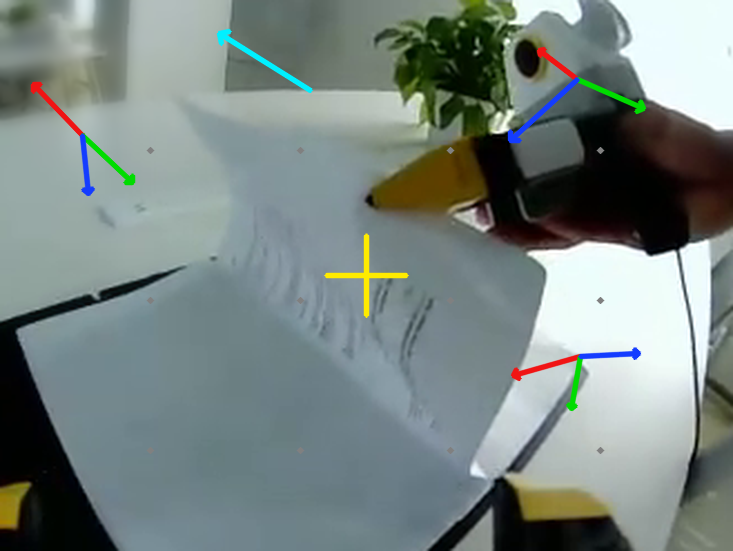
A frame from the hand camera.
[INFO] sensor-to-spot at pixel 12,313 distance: 29.4 cm
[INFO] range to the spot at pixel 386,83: 280.0 cm
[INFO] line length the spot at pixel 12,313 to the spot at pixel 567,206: 38.9 cm
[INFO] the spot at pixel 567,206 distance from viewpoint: 20.9 cm
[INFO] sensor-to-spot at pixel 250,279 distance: 39.1 cm
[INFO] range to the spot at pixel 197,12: 246.3 cm
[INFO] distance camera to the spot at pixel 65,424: 23.0 cm
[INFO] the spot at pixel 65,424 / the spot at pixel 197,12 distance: 294.9 cm
